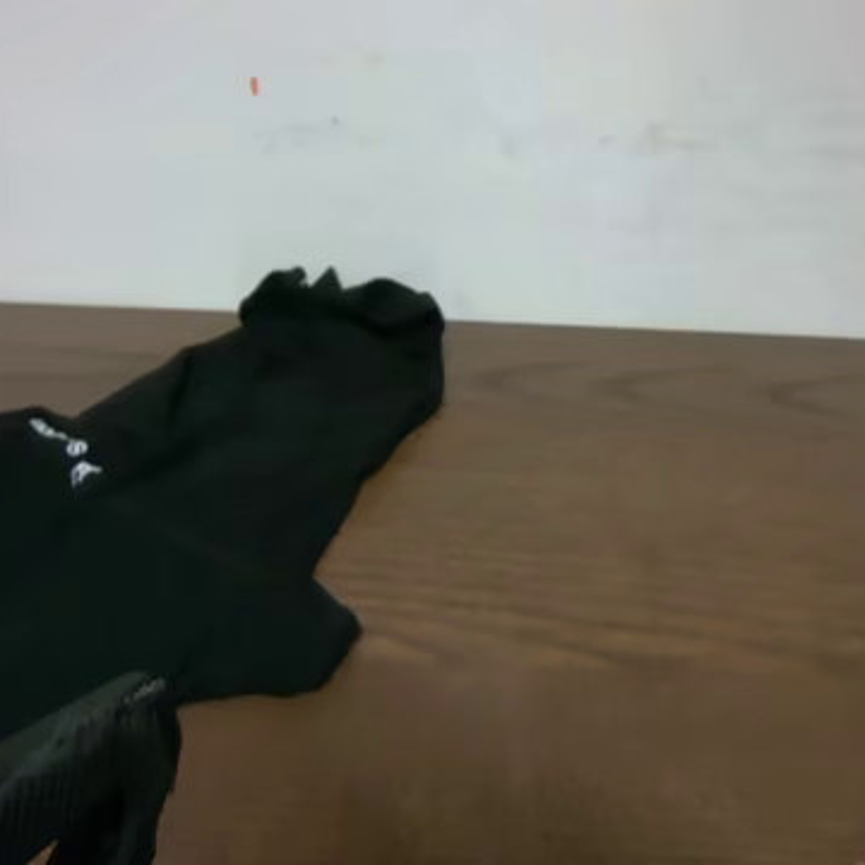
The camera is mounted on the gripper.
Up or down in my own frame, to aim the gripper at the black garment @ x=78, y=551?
down
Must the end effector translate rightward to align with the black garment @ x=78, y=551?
no
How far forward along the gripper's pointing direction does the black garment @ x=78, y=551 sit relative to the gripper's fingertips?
0.215 metres
